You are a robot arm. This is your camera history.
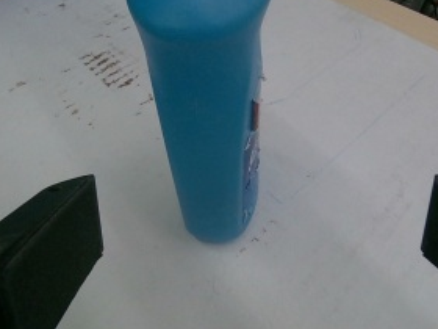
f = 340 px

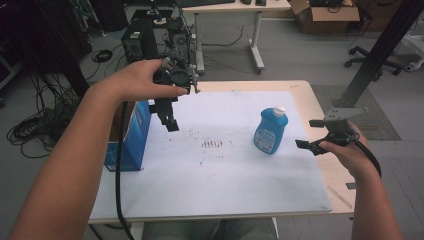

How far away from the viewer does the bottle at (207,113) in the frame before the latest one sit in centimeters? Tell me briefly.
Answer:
13.3 centimeters, roughly.
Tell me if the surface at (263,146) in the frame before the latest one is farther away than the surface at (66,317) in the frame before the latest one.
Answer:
Yes.
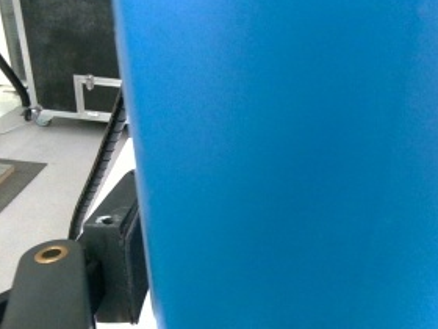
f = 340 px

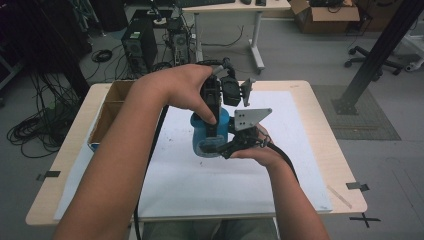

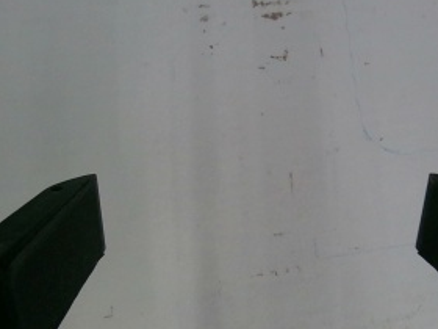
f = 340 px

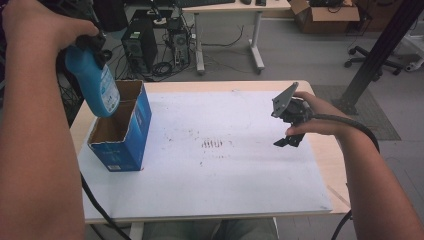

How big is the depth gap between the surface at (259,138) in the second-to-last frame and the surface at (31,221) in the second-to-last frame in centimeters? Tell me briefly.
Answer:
About 18.6 centimeters.
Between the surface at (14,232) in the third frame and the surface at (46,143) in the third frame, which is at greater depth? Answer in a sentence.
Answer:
It's the surface at (46,143) in the third frame.
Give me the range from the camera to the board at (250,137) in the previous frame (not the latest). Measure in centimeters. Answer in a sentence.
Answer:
I'd estimate 25.5 centimeters.
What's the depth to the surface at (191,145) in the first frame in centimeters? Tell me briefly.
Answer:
Maybe 14.7 centimeters.
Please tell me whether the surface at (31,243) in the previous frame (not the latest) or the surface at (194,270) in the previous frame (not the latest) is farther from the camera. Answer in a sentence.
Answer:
The surface at (194,270) in the previous frame (not the latest) sits farther back.
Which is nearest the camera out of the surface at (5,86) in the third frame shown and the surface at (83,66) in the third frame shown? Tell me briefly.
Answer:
The surface at (83,66) in the third frame shown.
